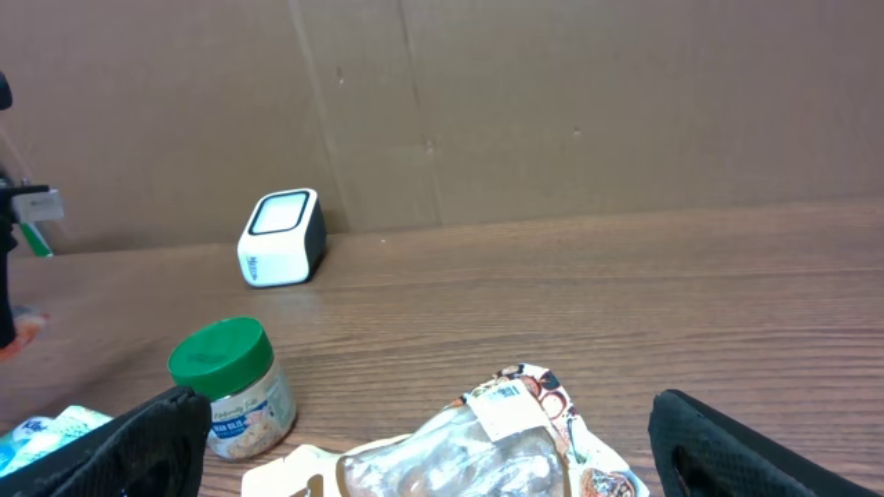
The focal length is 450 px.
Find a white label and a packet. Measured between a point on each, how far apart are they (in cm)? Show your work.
White label: pixel (507, 409), depth ≈ 28.4 cm
Packet: pixel (507, 443), depth ≈ 26.1 cm
Gap in the image plane ≈ 1.2 cm
Depth gap = 28.4 - 26.1 = 2.3 cm
Distance = sqrt(gap in the image plane^2 + depth gap^2) = sqrt(1.2^2 + 2.3^2) = 2.6 cm
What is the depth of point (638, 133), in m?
0.538
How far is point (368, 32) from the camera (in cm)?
55.4
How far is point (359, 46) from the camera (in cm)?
56.4
